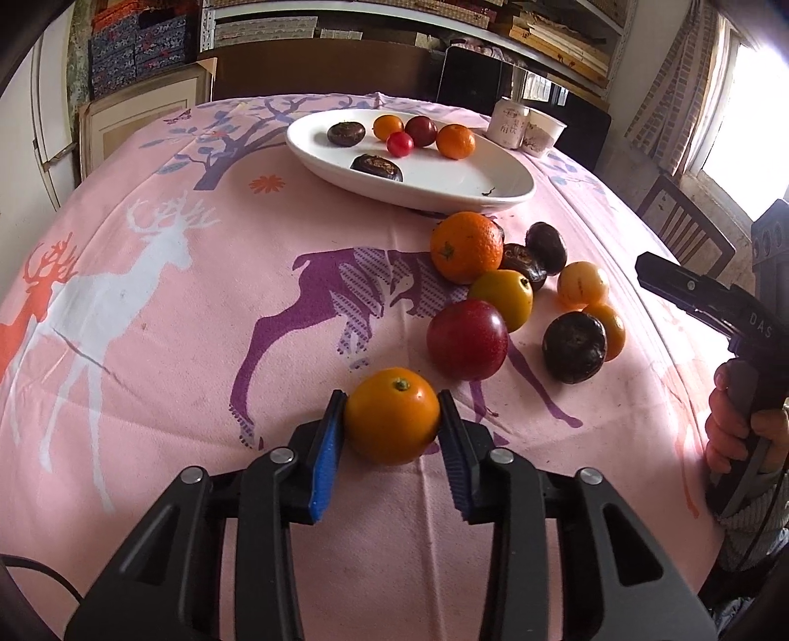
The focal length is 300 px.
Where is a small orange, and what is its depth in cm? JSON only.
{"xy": [392, 417], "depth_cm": 9.5}
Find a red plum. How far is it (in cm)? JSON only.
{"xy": [467, 340], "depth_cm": 12.7}
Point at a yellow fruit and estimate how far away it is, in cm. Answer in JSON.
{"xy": [503, 299], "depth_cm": 15.1}
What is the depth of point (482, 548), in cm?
9.6
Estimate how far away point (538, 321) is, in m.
0.183
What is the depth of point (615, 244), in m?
0.291
